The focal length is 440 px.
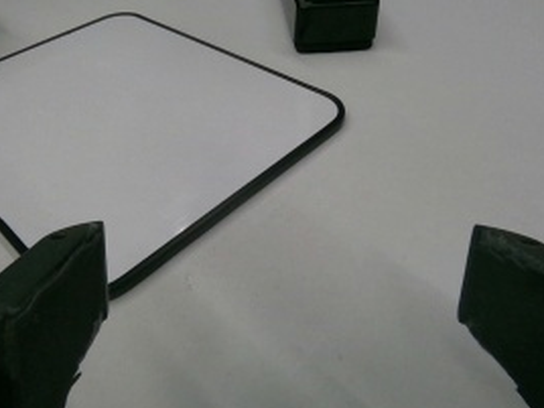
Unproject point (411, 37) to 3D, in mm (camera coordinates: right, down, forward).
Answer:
(86, -104, 284)

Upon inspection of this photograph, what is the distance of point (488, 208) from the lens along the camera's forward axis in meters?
0.180

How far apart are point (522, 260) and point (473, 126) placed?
153 millimetres

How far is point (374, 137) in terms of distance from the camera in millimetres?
213

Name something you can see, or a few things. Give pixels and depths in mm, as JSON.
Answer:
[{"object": "block", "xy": [329, 5], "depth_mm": 255}, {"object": "board", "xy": [114, 120], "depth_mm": 221}]

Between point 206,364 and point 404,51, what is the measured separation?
0.724 ft

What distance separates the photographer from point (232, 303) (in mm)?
149

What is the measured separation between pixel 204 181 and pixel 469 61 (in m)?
0.176

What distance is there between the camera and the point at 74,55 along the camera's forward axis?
272mm

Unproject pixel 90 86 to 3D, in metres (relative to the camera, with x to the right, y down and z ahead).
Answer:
(-0.104, -0.067, 0.245)

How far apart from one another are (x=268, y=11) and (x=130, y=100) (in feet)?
0.457

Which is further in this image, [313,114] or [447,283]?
[313,114]

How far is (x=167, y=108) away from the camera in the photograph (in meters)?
0.228

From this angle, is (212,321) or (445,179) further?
(445,179)

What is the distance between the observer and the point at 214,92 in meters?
0.237

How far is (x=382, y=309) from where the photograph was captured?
0.147 metres

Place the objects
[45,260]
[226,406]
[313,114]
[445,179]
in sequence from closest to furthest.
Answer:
[45,260] < [226,406] < [445,179] < [313,114]

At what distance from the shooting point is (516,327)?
0.083 metres
